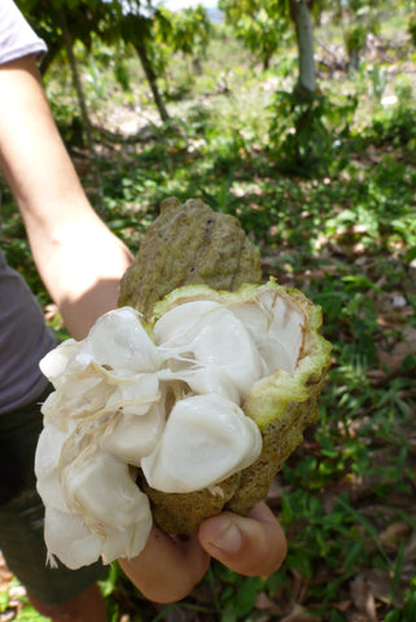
- Would you say the spot at pixel <185, 328> is behind the spot at pixel <8, 150>, depth-wise, from the camera's view?
- nope
- Taking depth into account, what's the distance between the spot at pixel <12, 95> and the white pulp at <152, 414>? Tell me briefly.
- About 7.3 inches, straight-line.
- How far does the white pulp at <152, 414> lie from the point of view of this shot? Tell me briefly.
- Close to 7.7 inches.
- Please compute the straight-line distance between the spot at pixel <8, 150> and the spot at pixel <185, 328>. Tell me briefly.
- 5.8 inches
- distance from camera to the spot at pixel <12, 95>? Tell me briefly.
- Around 11.0 inches.
- From the camera, how far is the spot at pixel <80, 408>? Tell me briefly.
- The spot at pixel <80, 408> sits about 7.8 inches away.
